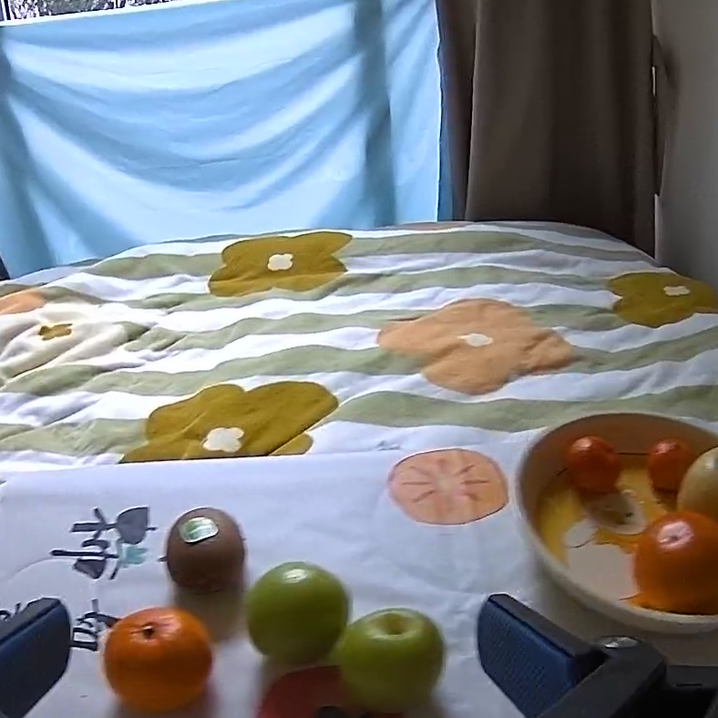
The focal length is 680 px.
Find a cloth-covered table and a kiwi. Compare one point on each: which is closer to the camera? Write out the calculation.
Cloth-covered table: at (466, 494), depth ≈ 44.7 cm
Kiwi: at (205, 563), depth ≈ 38.3 cm
Compare the depths: 38.3 < 44.7
Closer to the camera: kiwi
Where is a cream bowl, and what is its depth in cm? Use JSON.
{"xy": [600, 562], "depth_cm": 37.3}
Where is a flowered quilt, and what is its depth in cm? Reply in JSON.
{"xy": [284, 339], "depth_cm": 103.6}
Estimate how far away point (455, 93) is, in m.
1.372
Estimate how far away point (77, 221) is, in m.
1.644
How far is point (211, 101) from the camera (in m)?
1.485
